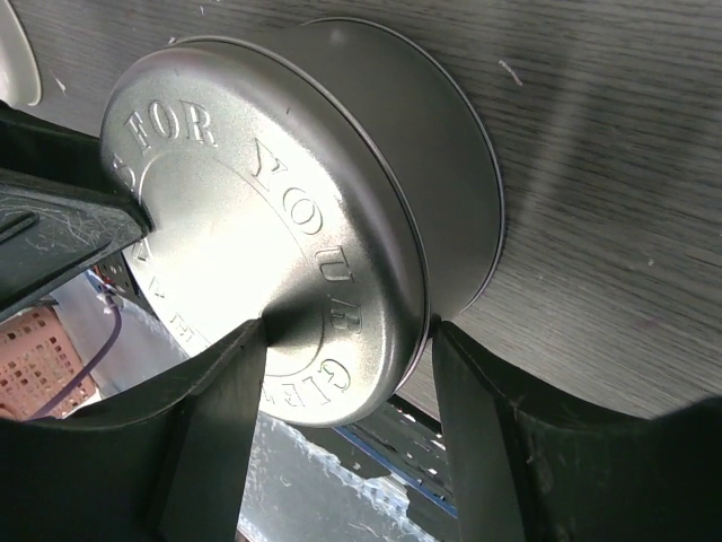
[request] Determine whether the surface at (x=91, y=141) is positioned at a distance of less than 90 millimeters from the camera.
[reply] no
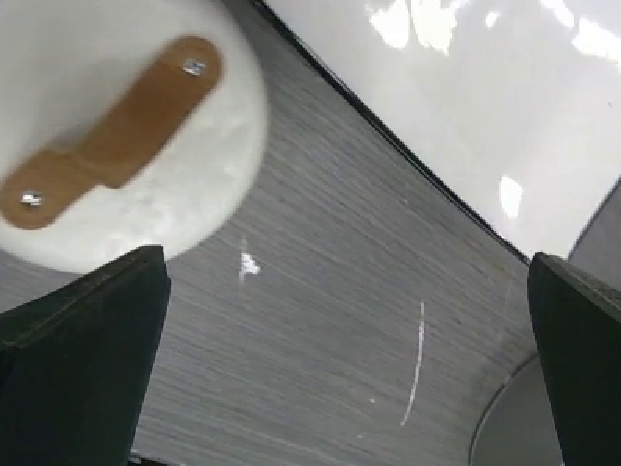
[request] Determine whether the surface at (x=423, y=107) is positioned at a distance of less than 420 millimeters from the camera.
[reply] yes
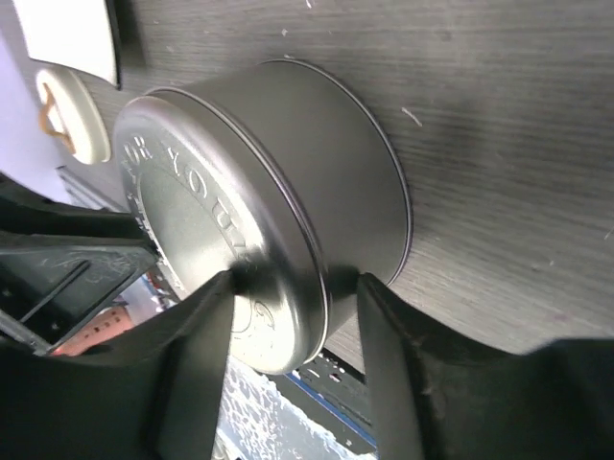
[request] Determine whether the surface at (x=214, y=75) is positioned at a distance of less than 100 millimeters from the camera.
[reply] no
